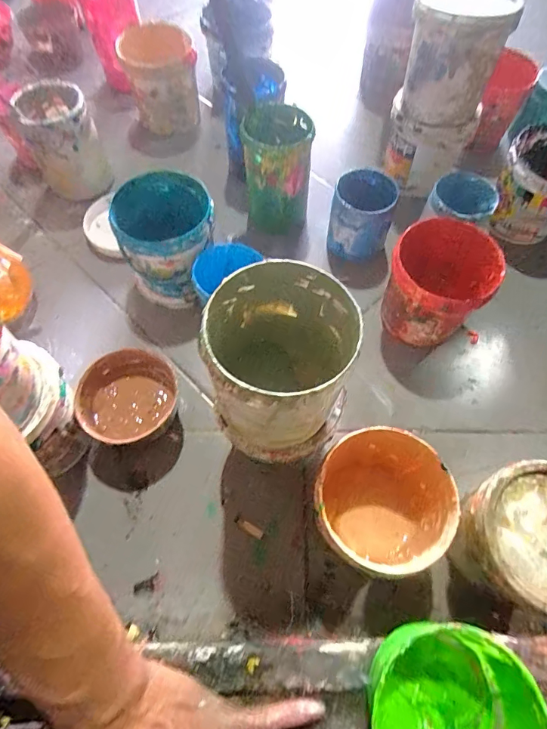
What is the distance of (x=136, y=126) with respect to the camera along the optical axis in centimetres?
77.0

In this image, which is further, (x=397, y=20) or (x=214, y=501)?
(x=397, y=20)

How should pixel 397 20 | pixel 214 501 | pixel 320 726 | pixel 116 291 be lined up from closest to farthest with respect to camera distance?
pixel 320 726, pixel 214 501, pixel 116 291, pixel 397 20

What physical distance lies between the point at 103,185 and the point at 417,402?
1.929 ft

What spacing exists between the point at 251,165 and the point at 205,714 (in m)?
0.580

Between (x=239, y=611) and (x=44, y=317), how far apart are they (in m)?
0.464

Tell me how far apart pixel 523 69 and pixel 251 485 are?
73.5 cm

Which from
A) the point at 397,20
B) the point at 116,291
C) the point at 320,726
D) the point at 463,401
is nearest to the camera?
the point at 320,726

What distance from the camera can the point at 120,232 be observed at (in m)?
0.499

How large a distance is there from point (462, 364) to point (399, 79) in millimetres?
581

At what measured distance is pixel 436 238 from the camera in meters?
0.551

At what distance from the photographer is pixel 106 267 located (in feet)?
2.074

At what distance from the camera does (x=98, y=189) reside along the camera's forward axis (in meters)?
0.668

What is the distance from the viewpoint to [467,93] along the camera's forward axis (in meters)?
0.545

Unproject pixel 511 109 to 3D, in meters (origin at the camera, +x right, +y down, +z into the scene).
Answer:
(0.373, -0.401, 0.650)

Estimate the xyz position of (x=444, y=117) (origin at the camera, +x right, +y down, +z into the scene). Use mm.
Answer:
(235, -340, 570)

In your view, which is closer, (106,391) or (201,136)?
(106,391)

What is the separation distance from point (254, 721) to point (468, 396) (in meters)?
0.425

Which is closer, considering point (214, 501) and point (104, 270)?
point (214, 501)

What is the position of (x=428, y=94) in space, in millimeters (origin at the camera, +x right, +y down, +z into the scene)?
(206, -358, 550)

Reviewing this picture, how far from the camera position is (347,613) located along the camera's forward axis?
440 mm

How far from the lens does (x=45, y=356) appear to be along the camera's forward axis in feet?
1.431

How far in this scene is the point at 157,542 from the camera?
0.475m
